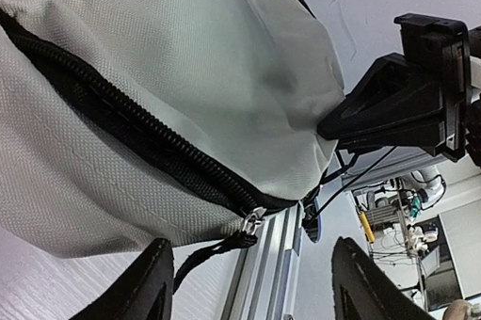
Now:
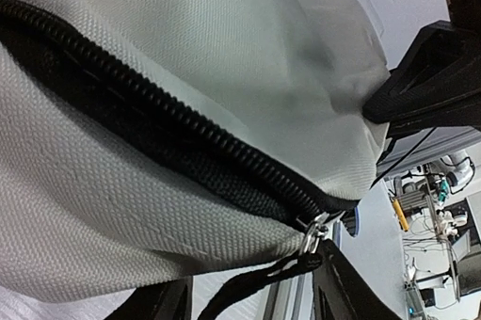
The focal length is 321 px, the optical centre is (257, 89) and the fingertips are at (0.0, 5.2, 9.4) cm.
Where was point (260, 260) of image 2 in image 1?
[214, 235]
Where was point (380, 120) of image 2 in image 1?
[330, 137]
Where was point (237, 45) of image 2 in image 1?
[211, 74]
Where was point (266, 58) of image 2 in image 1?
[233, 84]
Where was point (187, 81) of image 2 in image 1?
[170, 104]
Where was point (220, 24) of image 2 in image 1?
[198, 57]
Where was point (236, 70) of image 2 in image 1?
[208, 94]
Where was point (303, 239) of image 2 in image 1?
[242, 222]
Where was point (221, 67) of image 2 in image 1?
[197, 92]
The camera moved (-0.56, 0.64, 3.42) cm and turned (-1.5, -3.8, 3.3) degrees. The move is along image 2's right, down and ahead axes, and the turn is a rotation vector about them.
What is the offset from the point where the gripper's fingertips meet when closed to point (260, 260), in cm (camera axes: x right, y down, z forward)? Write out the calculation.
Same point in image 1: (214, 235)
Lens distortion: noticeable, but triangulation still works here
With the camera's turn undone = (214, 235) rotated by (1.5, 3.8, -3.3) degrees = (244, 226)
Disparity in y = 226 - 260 = -34 px
Pixels from centre = 226 - 89 = 137 px
Depth = (focal length * move down - pixels from centre * move ahead) / disparity = (321 * 0.64 - 137 * 3.42) / (-34) = (205.44 - 468.54) / (-34) = -263.1 / (-34) = 7.7 cm
Right of the camera ≈ 0.1 cm
Down from the camera ≈ 4.6 cm
From the fingertips = (right, down, depth) - fingertips = (0.1, 4.6, 7.7) - (0.0, 5.2, 9.4) = (0.1, -0.6, -1.7) cm
Between the fingers? maybe
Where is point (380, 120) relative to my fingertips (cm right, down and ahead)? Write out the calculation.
Same point in image 1: (330, 137)
Lens distortion: too large to triangulate
Estimated depth ≈ 15.3 cm
Right of the camera ≈ 6.2 cm
Down from the camera ≈ 1.6 cm
From the fingertips = (right, down, depth) - fingertips = (6.2, 1.6, 15.3) - (0.0, 5.2, 9.4) = (6.2, -3.6, 5.9) cm
Between the fingers? no
